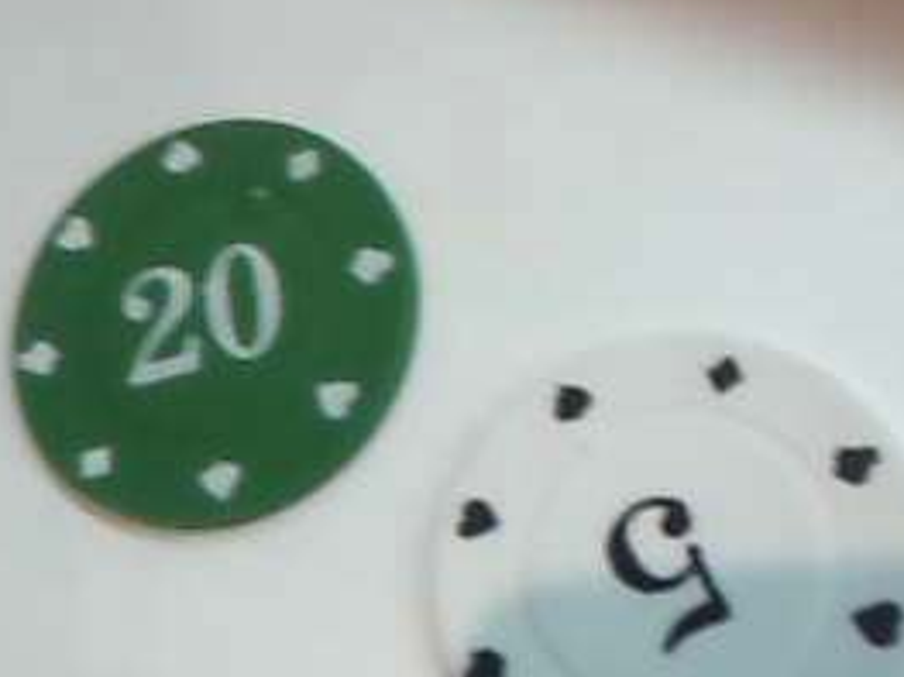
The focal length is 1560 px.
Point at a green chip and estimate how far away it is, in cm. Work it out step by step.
Position in the image: (214, 328)
Opposite edges: (29, 418), (404, 230)
Apparent size = √((404 - 29)² + (418 - 230)²) = 419 px
Physical size ≈ 3.8 cm
Distance from the camera = focal length · physical size / apparent size = 1560 · 3.8 / 419 = 14.1 cm
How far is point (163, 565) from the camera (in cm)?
13.7
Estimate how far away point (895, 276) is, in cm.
12.4
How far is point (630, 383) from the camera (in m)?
0.127
